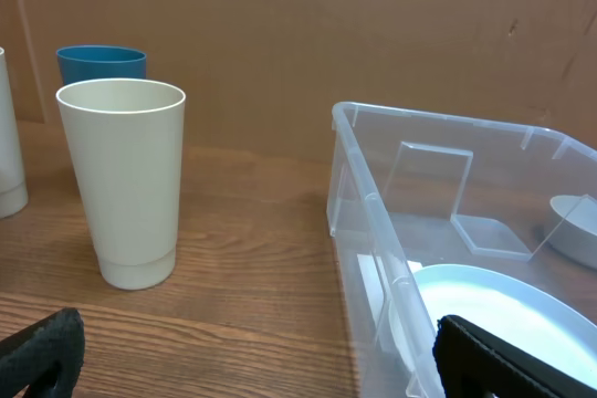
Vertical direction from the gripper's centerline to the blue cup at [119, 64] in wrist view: up
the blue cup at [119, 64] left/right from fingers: 14.0 centimeters to the left
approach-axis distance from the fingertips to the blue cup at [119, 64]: 30.3 centimeters
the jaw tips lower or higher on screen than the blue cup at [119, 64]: lower
